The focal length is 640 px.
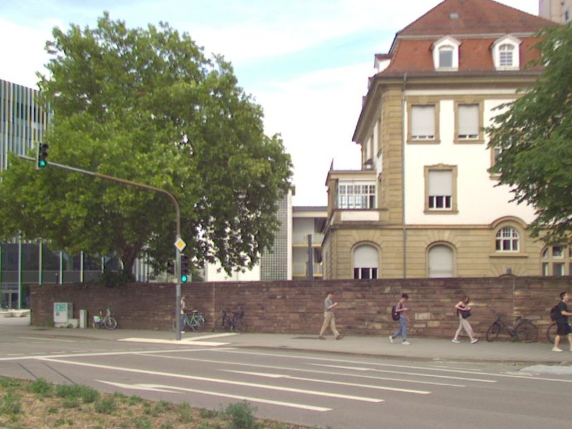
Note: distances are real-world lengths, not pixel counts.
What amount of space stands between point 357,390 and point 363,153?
145ft

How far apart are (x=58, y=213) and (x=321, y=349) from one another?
13.9 metres

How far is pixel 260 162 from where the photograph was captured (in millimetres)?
32123

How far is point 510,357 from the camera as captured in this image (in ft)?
58.9

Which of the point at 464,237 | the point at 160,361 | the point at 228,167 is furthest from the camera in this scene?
the point at 464,237

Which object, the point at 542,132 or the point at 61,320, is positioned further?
the point at 61,320

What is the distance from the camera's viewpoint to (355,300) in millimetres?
25596

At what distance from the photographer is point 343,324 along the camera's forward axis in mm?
25713

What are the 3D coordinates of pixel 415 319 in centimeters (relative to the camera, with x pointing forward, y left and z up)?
(2427, -487, -387)

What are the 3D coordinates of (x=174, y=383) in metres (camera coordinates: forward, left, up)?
(11.21, 1.99, -2.94)

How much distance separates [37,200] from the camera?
28108mm

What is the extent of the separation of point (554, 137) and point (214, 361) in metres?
11.7

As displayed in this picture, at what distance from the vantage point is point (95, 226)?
28084 mm

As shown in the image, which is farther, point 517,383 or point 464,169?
point 464,169

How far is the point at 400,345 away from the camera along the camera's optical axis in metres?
22.0

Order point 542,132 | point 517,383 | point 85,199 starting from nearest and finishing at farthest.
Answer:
point 517,383 → point 542,132 → point 85,199

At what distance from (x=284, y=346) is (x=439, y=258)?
2137 centimetres

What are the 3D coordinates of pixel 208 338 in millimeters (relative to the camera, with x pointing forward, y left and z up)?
(26786, 3314, -5131)

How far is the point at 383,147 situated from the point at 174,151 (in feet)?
54.1

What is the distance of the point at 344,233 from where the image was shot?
40.5 meters

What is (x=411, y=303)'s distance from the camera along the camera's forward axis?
80.1 ft

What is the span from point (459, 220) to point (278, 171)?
13332 mm
